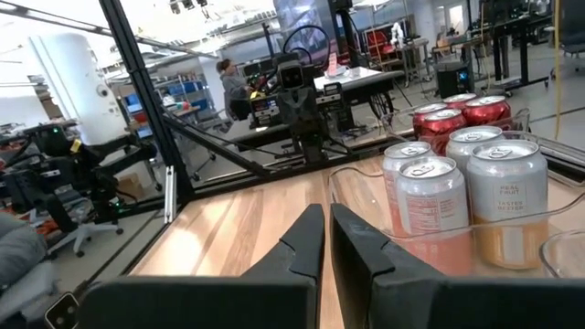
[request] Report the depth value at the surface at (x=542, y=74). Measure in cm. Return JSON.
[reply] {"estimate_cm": 430.7}
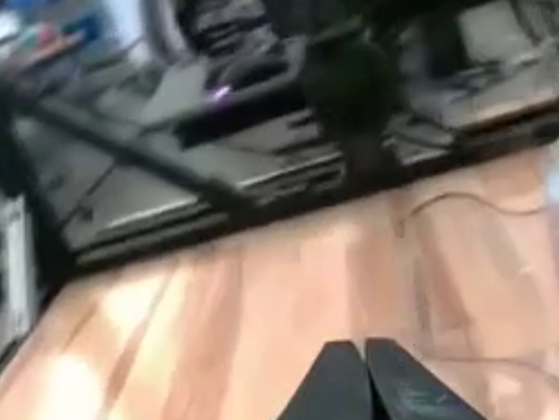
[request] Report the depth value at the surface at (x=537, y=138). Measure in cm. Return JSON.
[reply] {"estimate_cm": 72.1}
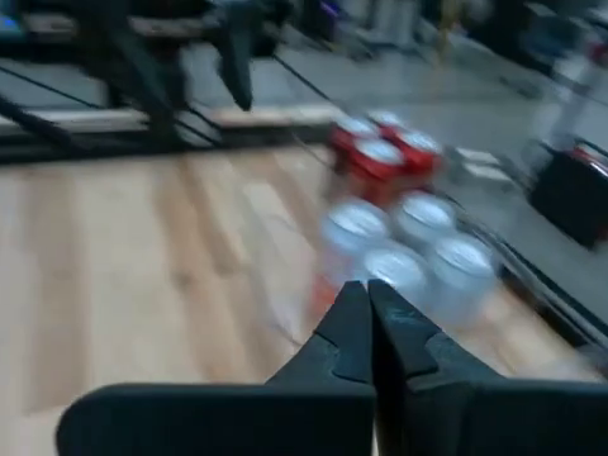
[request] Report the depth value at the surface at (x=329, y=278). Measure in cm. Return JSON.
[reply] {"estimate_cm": 39.8}
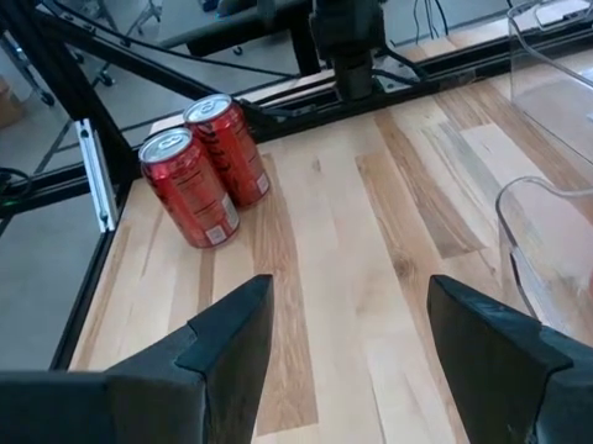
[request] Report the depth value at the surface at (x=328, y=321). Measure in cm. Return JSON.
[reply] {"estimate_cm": 34.1}
